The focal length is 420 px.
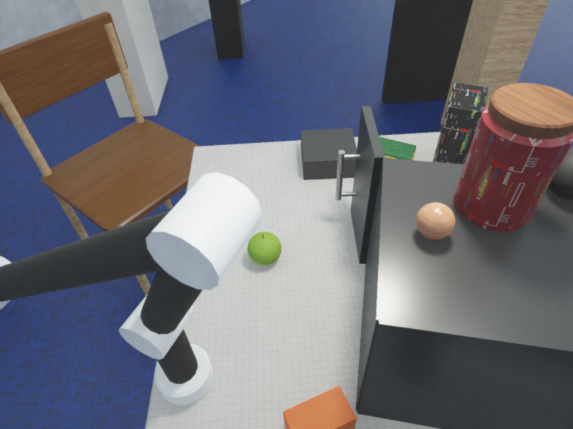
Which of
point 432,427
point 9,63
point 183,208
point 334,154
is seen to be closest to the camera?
point 183,208

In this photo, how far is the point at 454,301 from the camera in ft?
1.315

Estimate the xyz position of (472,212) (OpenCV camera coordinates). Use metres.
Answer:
(0.203, -0.002, 0.455)

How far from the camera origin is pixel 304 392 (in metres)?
0.579

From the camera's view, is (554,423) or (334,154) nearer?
(554,423)

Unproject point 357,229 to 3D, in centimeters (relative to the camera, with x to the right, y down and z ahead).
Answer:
(12.6, 2.7, 74.0)

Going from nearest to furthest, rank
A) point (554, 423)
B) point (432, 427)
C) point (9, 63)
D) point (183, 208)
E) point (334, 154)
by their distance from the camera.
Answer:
point (183, 208), point (554, 423), point (432, 427), point (334, 154), point (9, 63)

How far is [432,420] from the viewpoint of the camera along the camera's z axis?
52.5 cm

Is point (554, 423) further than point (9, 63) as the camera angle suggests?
No

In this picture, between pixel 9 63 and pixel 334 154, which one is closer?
pixel 334 154

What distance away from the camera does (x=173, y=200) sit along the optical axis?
6.349 ft

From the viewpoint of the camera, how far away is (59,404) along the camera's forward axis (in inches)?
51.21

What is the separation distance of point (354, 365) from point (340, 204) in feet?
1.100

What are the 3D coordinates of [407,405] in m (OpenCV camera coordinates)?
(0.148, 0.234, 0.508)

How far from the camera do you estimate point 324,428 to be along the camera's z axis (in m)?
0.499

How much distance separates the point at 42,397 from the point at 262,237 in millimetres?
1097

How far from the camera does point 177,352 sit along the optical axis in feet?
1.658

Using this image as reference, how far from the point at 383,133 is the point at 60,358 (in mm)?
1797

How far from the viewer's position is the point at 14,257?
5.674 ft

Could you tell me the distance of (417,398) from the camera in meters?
0.488

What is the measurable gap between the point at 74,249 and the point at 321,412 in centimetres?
34.5

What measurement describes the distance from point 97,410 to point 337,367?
102.3 centimetres

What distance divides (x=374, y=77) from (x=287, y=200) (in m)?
2.094
